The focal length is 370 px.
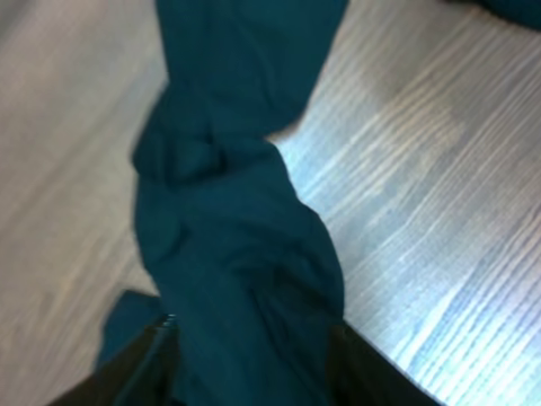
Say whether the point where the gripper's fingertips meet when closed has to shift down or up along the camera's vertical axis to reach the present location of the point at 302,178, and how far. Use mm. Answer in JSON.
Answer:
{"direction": "up", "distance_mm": 58}

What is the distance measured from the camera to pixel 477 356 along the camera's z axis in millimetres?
340

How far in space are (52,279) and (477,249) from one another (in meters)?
0.426

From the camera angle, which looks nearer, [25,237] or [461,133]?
[461,133]

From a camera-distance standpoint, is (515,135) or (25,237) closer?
(515,135)

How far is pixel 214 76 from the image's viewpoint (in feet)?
1.228

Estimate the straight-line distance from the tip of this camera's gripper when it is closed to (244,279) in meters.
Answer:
0.267

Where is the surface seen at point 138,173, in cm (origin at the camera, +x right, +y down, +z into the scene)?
(-13.8, -3.1, 37.6)

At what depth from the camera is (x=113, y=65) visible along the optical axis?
1.273ft

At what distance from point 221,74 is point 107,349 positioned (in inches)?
11.93

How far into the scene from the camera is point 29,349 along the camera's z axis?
0.373 metres

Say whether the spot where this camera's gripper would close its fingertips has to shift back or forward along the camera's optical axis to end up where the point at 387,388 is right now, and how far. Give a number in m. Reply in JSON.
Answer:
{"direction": "back", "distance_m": 0.035}

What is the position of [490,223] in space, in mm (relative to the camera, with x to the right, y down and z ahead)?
(204, 19, 346)

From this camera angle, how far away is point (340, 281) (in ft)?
1.146

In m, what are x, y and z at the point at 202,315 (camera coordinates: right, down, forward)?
(-0.066, 0.109, 0.352)

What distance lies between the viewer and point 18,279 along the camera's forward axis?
1.245 ft

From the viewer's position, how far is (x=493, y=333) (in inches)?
13.38

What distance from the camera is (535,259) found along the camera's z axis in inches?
13.42

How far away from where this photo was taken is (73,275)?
375 millimetres

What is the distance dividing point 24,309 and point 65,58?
278 millimetres

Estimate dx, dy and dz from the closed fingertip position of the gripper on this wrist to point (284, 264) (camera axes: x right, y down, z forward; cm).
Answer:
(1.9, 2.5, 25.9)

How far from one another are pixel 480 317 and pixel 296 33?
0.322 metres

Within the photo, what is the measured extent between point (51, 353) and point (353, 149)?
375mm
